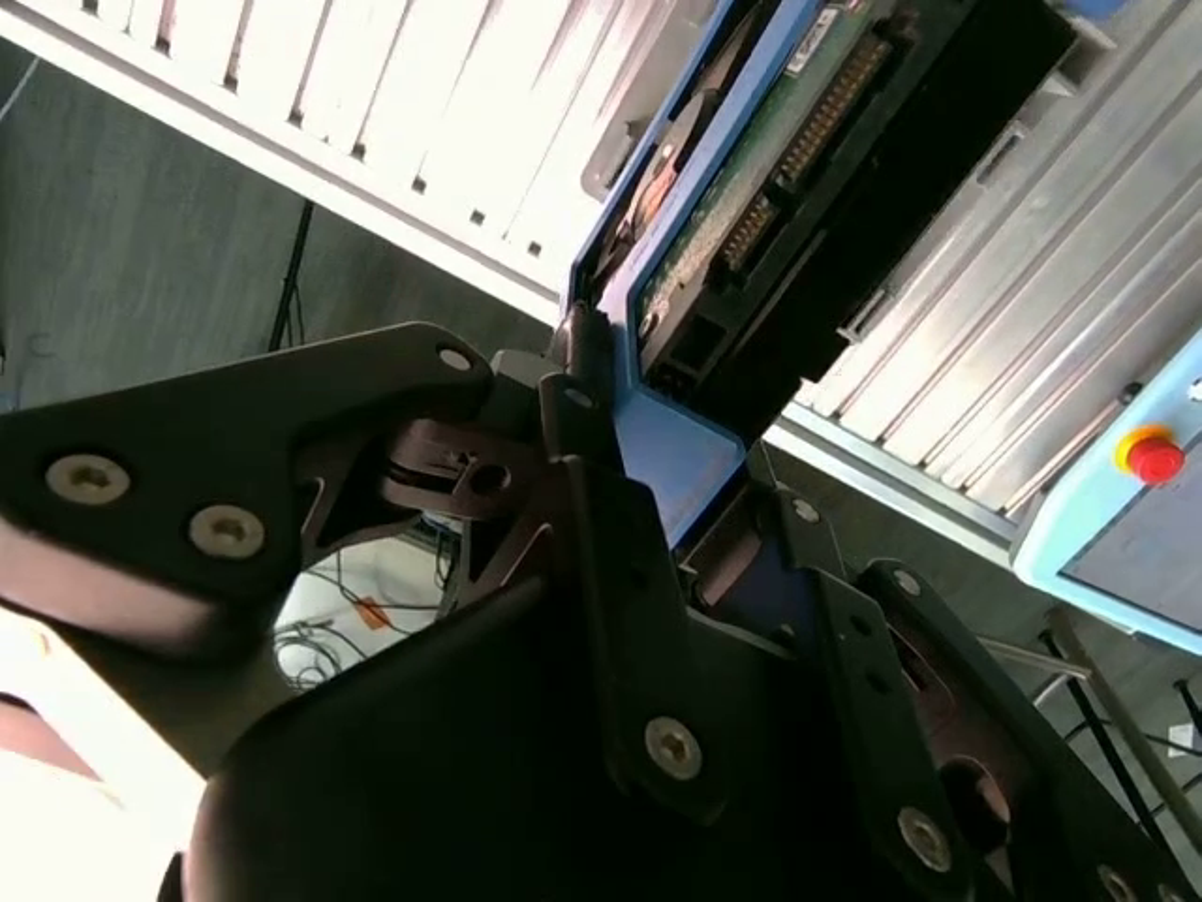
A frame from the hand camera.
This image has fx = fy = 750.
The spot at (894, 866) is 0.427 meters above the tabletop.
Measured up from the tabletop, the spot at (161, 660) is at 0.421 meters.
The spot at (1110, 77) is 0.000 meters above the tabletop.
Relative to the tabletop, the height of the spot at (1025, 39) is 0.351 meters.
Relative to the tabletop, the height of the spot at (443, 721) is 0.424 meters.
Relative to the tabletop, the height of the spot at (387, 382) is 0.380 meters.
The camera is 0.467 meters above the tabletop.
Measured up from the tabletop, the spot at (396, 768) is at 0.429 meters.
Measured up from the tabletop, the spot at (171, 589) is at 0.420 meters.
